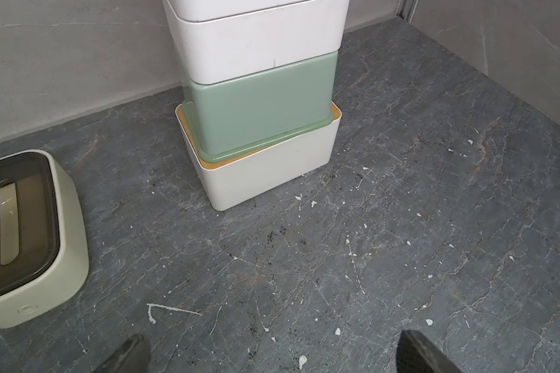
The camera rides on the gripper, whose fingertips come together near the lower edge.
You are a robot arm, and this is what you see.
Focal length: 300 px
- Does the end effector need a leftward or rightward shift to align with the lid located at [2, 234]?
[1] left
[2] right
- [1] left
- For alignment with the sage green box located at [247, 112], is a left correction of the hand required?
[1] Yes
[2] No
- [1] Yes
- Looking down the gripper's axis, how far ahead of the tips is the lid located at [2, 234]?
[1] 22.7 centimeters
[2] 14.7 centimeters
- [1] 22.7 centimeters
- Determine if the end effector, advanced 10 centimeters along its pointing direction, would still be short of the sage green box located at [247, 112].
[1] Yes
[2] No
- [1] Yes
